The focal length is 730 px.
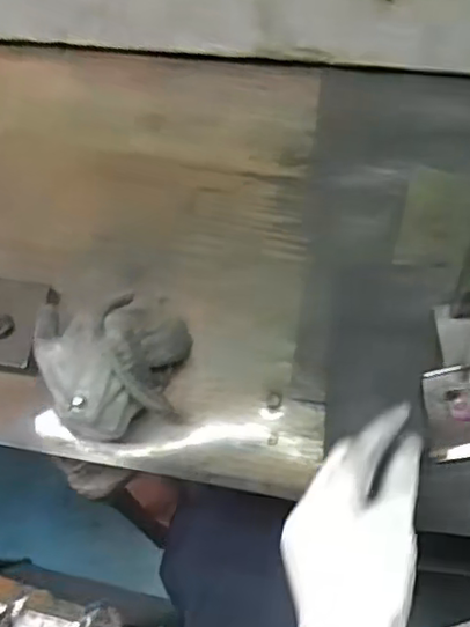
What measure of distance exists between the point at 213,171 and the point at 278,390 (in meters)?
0.187

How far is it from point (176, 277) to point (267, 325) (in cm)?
7.9

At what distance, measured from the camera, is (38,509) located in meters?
1.309

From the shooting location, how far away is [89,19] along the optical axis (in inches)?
23.71

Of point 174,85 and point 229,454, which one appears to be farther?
point 174,85

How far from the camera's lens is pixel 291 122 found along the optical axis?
58.4 cm

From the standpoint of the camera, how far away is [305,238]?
1.727 ft

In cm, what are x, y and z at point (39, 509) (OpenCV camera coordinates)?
(-34.2, 34.8, 130.9)

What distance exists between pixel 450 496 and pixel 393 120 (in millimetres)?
274

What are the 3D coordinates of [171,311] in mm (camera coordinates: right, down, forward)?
(-44, -1, 525)

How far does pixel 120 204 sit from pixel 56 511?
2.846 ft

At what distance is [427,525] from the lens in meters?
0.448

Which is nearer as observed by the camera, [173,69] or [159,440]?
[159,440]

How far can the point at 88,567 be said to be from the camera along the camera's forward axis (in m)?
1.254

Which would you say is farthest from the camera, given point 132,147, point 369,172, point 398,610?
point 132,147

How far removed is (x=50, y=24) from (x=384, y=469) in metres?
0.444

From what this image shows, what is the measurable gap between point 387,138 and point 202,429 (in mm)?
250

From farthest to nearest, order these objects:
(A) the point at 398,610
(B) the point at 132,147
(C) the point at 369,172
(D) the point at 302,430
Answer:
(B) the point at 132,147
(C) the point at 369,172
(D) the point at 302,430
(A) the point at 398,610

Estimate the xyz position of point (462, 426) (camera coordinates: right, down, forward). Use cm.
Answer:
(14.1, 7.0, 43.7)

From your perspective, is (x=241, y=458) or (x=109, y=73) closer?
(x=241, y=458)

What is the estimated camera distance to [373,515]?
37.6 cm

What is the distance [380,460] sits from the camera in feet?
1.259

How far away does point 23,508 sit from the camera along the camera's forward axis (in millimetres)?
1318
